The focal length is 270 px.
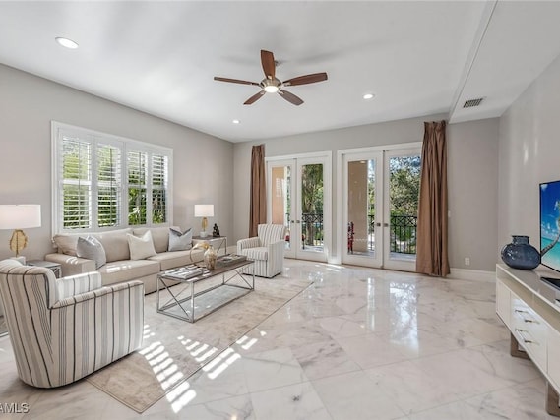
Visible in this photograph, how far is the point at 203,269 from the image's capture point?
328 cm

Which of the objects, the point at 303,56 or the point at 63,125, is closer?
the point at 303,56

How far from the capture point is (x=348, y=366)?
2.10 m

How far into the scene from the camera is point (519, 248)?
2386 millimetres

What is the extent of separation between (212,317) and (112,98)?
3587mm

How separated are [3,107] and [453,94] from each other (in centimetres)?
578

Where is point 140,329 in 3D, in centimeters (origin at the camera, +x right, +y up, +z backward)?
(-118, -101, -223)

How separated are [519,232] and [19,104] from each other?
6.37 m

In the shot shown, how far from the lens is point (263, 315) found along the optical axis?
3.01 m

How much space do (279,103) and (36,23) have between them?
2.84m

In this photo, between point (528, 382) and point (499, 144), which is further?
point (499, 144)

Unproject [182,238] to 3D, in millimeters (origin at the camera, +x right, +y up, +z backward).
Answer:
(-1722, -503, -4655)

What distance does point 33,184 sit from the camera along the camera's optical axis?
327cm

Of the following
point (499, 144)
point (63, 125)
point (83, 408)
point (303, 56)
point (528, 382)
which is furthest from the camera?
point (499, 144)

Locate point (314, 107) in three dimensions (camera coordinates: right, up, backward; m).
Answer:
(0.56, 1.68, -4.37)

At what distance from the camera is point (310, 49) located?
8.93 feet

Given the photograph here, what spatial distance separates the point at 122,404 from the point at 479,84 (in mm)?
4533

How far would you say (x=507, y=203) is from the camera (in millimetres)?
3887

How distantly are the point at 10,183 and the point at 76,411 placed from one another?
113 inches

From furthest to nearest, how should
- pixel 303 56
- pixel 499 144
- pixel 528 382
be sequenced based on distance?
pixel 499 144, pixel 303 56, pixel 528 382

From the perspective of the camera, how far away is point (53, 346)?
5.63 ft

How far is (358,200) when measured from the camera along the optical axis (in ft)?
17.8

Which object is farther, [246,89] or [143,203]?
[143,203]
